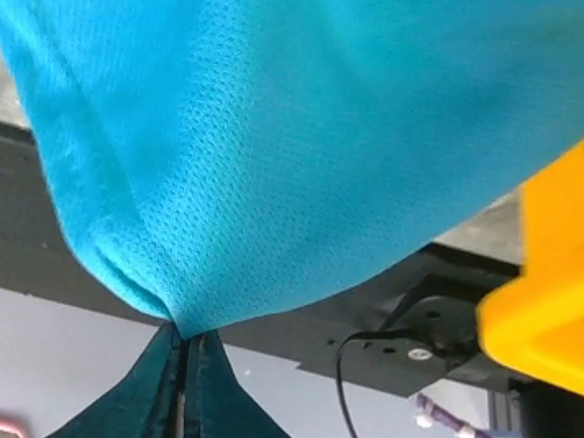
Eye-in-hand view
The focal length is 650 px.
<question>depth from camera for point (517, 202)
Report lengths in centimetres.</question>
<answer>23.1 cm from the camera.</answer>
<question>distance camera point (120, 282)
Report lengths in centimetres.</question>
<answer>Maybe 13.2 cm.</answer>
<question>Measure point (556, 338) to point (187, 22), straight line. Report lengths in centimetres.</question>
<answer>Somewhere around 13.4 cm.</answer>
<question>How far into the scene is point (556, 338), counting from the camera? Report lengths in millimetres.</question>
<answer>Maybe 190 mm.</answer>
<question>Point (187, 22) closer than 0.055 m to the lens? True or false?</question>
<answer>false</answer>
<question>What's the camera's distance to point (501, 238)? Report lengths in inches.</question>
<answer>Close to 9.8 in.</answer>
